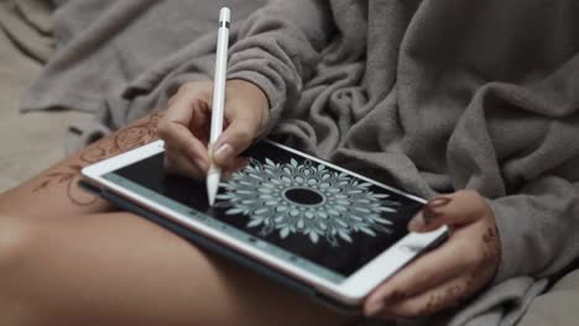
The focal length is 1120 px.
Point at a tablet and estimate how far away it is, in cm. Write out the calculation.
Position in the image: (282, 216)
Opposite edges: (84, 169), (436, 243)
Apparent size = sqrt((436 - 84)^2 + (243 - 169)^2) = 360 px
True size ≈ 26.9 cm
Depth = focal length * true size / apparent size = 1120 * 26.9 / 360 = 83.7 cm
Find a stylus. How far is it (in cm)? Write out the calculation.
Position in the image: (217, 101)
Opposite edges: (212, 205), (224, 8)
Apparent size = sqrt((224 - 212)^2 + (205 - 8)^2) = 197 px
True size ≈ 15.8 cm
Depth = focal length * true size / apparent size = 1120 * 15.8 / 197 = 89.8 cm
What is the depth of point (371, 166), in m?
0.957
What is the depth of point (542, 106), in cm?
91.6
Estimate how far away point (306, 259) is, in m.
0.787
